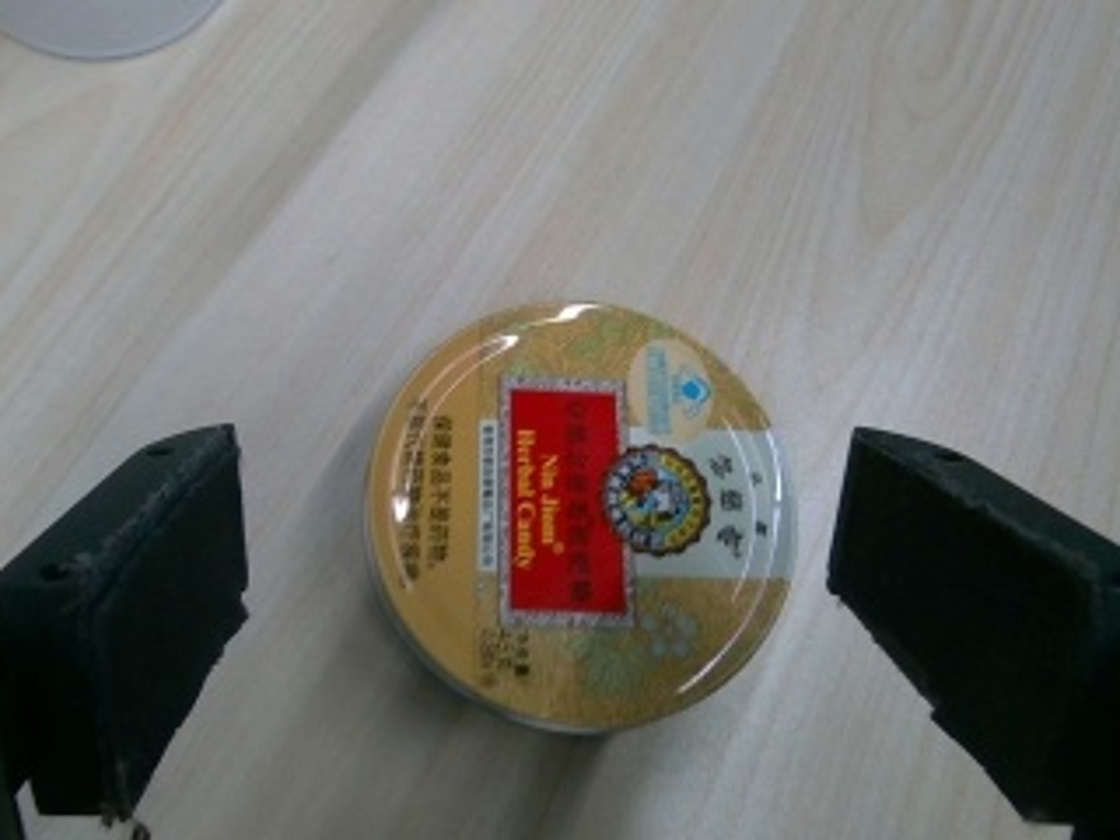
(1) Can you estimate how wide the round candy tin actually is?
[a] 10.3 centimeters
[b] 4.6 centimeters
[c] 3.1 centimeters
[d] 6.9 centimeters
Solution: [d] 6.9 centimeters
